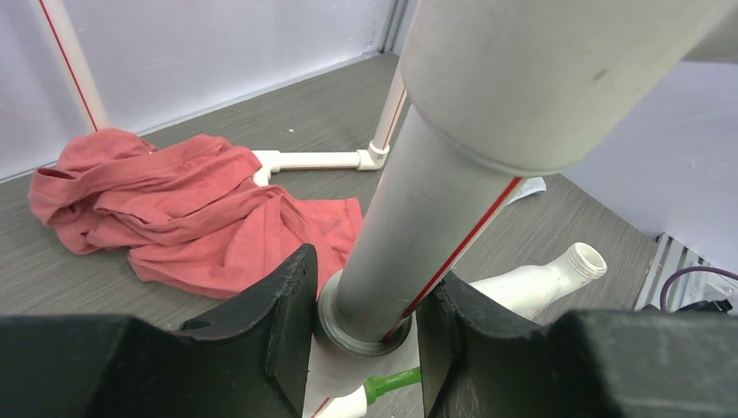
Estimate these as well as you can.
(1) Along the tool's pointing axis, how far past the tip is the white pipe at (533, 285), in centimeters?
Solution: 0.8 centimeters
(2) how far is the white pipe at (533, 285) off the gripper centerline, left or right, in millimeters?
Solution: right: 83 millimeters
